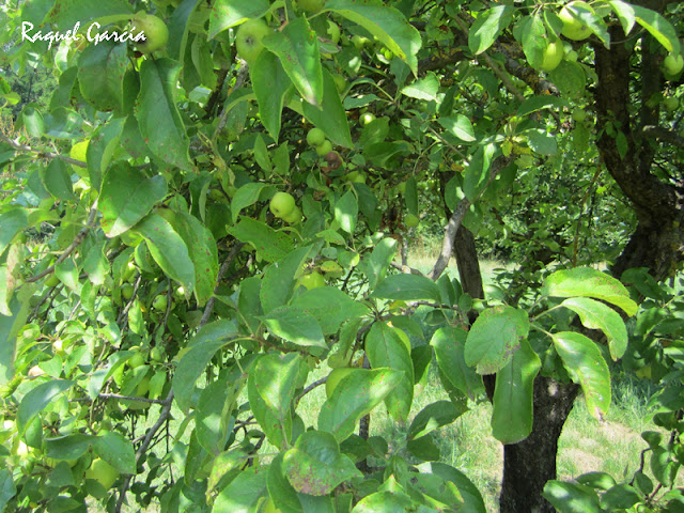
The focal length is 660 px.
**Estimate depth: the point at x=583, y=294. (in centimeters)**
roughly 56.4 cm

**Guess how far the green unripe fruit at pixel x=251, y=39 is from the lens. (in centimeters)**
roughly 51.7 cm

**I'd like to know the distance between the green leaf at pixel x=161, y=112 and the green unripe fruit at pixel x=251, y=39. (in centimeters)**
roughly 9.2 cm

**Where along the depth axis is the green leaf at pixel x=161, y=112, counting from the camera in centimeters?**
roughly 50.2 cm

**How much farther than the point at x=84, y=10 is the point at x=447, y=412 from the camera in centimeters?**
roughly 23.9 cm

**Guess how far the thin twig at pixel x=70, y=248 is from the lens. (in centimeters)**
roughly 55.9 cm

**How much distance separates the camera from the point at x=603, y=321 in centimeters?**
roughly 54.2 cm

